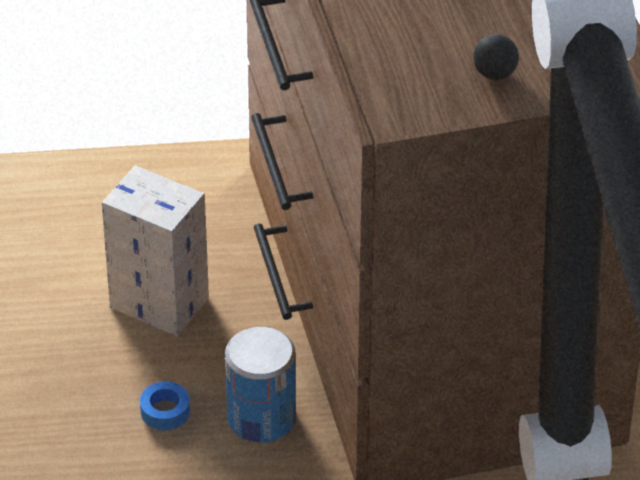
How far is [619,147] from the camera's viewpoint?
7.252ft

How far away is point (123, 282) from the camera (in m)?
2.944

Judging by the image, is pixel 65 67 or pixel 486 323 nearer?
pixel 486 323

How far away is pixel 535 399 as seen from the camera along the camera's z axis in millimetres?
2759

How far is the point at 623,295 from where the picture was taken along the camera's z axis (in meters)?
2.677

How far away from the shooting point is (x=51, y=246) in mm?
3057

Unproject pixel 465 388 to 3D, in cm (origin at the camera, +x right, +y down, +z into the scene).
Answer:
(14.8, 15.1, 271.9)

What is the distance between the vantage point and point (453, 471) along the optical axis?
110.61 inches

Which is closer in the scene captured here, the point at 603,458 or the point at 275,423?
the point at 603,458

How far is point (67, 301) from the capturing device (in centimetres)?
299.6

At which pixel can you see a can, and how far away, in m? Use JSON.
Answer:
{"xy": [261, 384], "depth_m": 2.779}

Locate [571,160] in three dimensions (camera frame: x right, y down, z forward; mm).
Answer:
(224, -71, 2377)

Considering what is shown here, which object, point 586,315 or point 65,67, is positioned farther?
point 65,67

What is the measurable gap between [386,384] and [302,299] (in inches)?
10.87

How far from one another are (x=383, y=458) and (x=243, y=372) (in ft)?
0.559

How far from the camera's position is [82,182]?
3.131 metres

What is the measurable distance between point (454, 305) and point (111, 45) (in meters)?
1.941

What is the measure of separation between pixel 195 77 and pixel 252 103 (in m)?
1.376

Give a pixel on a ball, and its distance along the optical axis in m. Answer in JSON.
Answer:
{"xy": [496, 57], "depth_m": 2.476}
